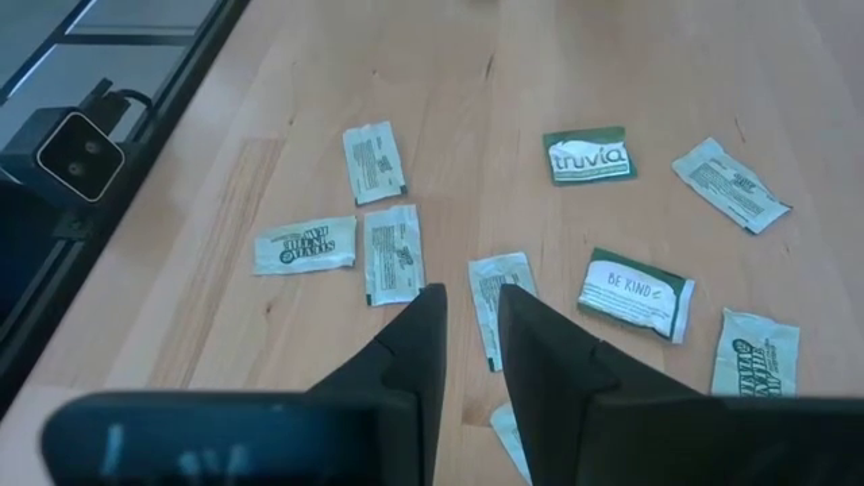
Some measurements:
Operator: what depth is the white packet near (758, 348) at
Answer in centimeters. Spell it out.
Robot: Twenty-one centimetres
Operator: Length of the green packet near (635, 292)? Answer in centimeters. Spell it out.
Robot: Five centimetres
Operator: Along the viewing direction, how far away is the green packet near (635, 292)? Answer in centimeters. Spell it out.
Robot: Twenty-three centimetres
